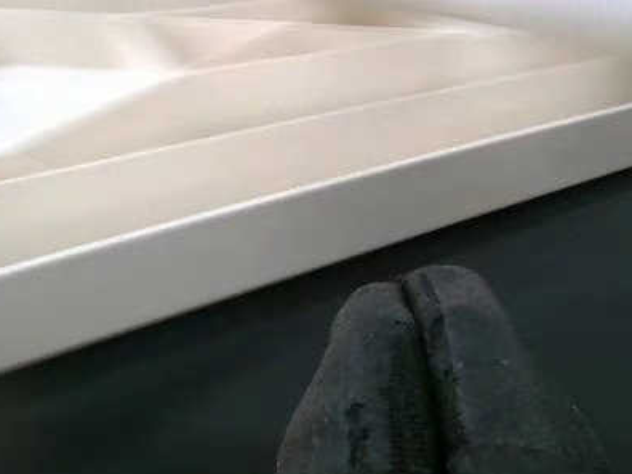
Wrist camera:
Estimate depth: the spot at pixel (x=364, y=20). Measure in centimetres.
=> 39.2 centimetres.
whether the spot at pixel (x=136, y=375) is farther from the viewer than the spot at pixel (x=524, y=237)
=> No.
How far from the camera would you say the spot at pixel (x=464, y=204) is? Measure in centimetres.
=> 21.4 centimetres.
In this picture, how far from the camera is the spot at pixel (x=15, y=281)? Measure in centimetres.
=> 15.4 centimetres.
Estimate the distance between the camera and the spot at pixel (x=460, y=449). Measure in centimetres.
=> 6.0 centimetres.
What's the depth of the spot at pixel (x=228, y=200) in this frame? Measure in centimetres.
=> 19.7 centimetres.
